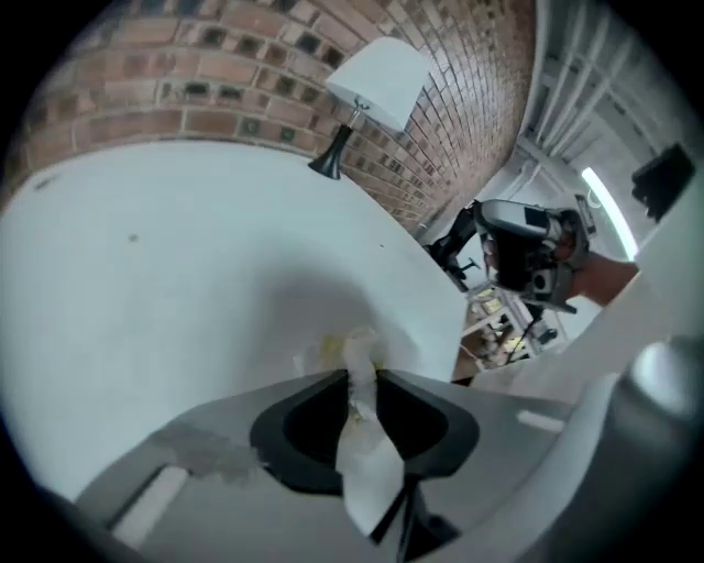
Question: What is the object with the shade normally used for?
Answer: Giving light

Question: Is the spot at (404, 144) or the spot at (263, 302) the nearer one?
Answer: I'd say the spot at (263, 302).

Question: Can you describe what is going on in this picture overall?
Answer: A gripper is holding a crumpled white item over a white table that stands against a brick wall. A lamp sits near the wall, and on the right a hand is holding another handheld device. Shelving with assorted items and a bright ceiling light can be seen in the background.

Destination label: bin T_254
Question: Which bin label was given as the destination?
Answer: The destination label is bin T_254.

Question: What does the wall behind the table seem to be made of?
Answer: Brick

Question: Which is at a greater distance from the camera, the spot at (232, 159) or the tissue seen at (355, 355)?
Answer: That would be the spot at (232, 159).

